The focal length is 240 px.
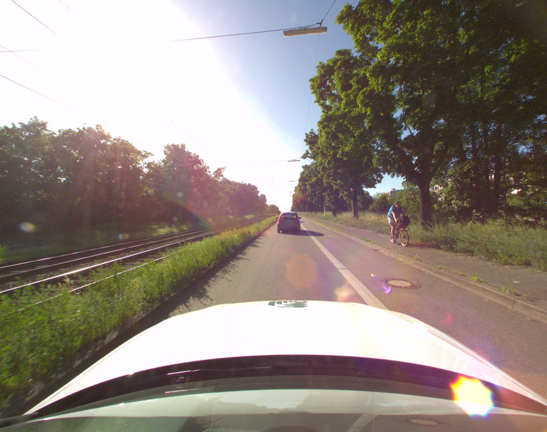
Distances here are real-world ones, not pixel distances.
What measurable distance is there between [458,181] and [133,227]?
3165 cm

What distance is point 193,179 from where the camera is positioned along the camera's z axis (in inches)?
1662

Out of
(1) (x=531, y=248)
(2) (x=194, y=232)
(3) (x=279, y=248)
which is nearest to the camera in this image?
(1) (x=531, y=248)

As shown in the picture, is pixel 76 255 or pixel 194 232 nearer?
pixel 76 255

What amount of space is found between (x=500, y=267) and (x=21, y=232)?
33955mm

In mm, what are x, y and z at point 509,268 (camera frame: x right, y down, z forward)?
(5293, 1153, 5122)

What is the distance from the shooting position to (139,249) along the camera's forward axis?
1160 cm

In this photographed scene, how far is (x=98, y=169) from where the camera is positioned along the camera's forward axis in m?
30.0

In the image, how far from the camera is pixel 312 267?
649cm

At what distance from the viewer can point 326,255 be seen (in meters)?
8.18

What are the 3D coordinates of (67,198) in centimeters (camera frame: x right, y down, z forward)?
(-2083, -181, 2523)

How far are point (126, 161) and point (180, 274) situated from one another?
29586 mm

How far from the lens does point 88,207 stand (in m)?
31.3

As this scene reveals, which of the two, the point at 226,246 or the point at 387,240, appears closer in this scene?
the point at 226,246

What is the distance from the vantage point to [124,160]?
29626 mm

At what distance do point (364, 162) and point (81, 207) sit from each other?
33727 mm

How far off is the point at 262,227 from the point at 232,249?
1075 cm

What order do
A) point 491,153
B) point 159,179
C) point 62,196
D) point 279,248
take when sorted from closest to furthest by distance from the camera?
point 279,248
point 491,153
point 62,196
point 159,179

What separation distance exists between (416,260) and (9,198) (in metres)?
29.7

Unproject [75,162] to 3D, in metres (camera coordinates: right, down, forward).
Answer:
(-20.02, -5.42, 25.09)

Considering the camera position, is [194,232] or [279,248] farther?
[194,232]

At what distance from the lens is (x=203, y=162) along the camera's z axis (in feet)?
138

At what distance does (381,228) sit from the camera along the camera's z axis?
1296 centimetres
